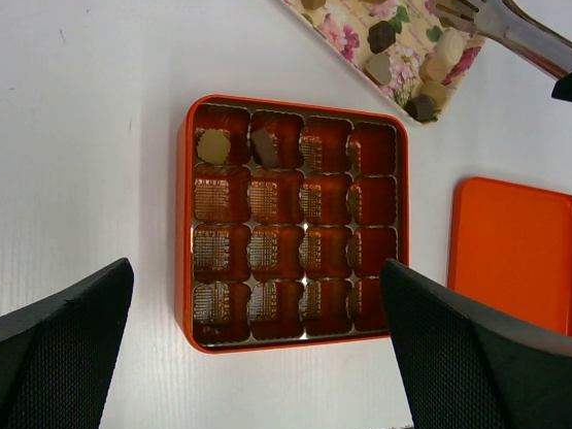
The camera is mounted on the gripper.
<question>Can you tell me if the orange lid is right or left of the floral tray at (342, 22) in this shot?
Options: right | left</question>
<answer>right</answer>
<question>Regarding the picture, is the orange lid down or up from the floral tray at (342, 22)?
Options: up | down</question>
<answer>down</answer>
